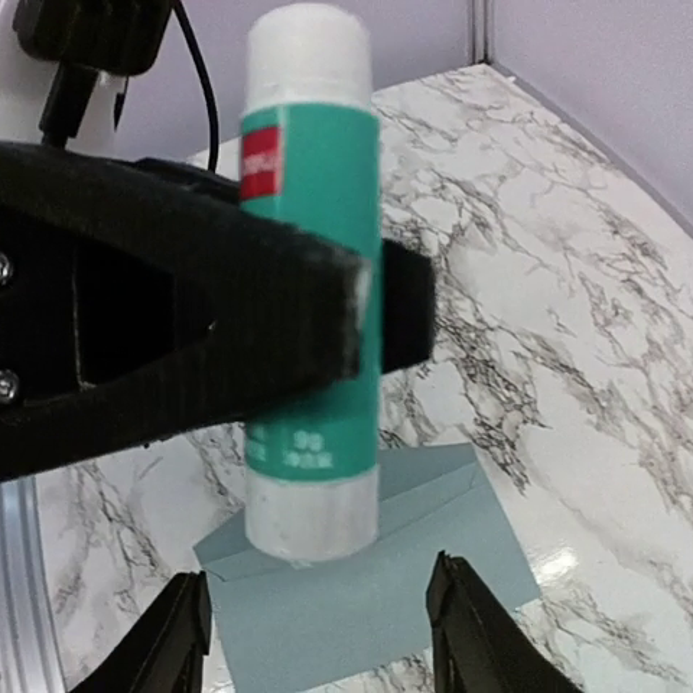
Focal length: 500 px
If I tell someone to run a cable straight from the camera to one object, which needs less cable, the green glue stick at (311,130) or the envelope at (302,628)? The green glue stick
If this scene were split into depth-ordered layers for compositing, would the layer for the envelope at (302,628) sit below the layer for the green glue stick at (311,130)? Yes
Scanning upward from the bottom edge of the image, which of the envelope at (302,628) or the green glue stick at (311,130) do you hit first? The envelope
